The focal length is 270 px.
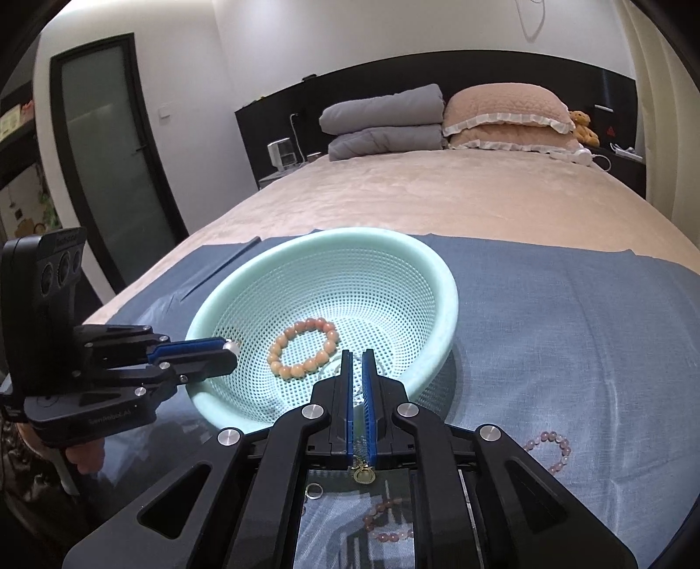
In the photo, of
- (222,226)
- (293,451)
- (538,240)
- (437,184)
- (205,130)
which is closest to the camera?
(293,451)

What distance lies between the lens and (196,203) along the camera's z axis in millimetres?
1678

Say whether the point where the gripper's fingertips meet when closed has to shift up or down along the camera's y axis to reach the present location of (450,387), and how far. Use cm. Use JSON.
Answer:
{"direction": "down", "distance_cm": 3.8}

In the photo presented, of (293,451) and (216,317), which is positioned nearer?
(293,451)

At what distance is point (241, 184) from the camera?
201.4 cm

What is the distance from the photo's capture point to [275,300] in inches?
10.78

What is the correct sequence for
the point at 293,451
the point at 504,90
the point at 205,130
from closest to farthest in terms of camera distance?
the point at 293,451
the point at 504,90
the point at 205,130

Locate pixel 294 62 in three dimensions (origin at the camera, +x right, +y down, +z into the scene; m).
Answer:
(-0.392, -1.640, 1.377)

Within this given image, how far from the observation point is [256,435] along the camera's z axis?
2.81 inches

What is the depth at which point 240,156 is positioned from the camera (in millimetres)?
1945

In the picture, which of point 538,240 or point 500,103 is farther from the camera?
point 500,103

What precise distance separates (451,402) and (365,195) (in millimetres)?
537

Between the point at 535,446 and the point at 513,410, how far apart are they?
0.114 ft

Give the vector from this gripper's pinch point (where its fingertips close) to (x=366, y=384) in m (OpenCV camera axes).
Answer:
(0.006, -0.001, -0.032)

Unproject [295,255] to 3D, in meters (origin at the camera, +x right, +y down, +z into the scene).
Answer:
(-0.054, -0.037, 0.271)

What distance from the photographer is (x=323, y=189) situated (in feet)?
2.55

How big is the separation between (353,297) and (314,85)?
5.996 ft

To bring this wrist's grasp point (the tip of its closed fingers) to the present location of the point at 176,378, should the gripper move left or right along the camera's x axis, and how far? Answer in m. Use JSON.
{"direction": "left", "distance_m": 0.099}

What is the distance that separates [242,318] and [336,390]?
0.18 meters

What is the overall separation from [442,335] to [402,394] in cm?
5.8

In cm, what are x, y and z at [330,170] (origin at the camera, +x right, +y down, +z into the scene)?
(-7.6, -50.9, 105.3)

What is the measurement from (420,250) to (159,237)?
188.2 cm

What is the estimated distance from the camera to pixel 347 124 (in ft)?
3.81

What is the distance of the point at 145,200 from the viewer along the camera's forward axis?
1.32 m

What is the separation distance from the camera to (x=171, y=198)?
1.48 m

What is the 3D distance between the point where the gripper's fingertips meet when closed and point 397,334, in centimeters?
11.4

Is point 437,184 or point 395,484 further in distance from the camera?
point 437,184
